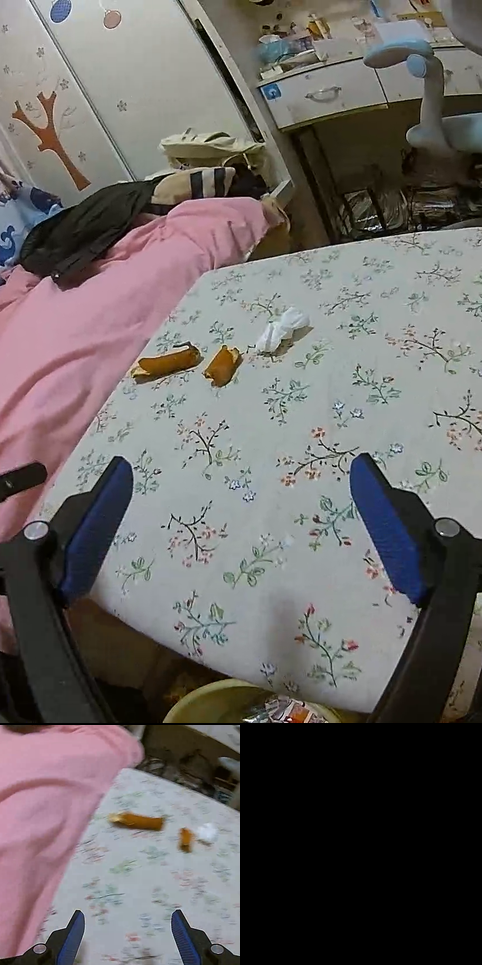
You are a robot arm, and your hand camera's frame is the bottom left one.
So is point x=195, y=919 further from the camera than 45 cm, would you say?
no
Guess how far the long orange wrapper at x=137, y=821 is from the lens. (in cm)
That's 28.5 cm.
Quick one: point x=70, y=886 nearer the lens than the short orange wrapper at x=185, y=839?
yes
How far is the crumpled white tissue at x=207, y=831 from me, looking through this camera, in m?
The camera is 0.317 m from the crumpled white tissue at x=207, y=831.
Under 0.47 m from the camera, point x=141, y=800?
yes
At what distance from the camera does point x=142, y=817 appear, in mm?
It's roughly 291 mm from the lens.
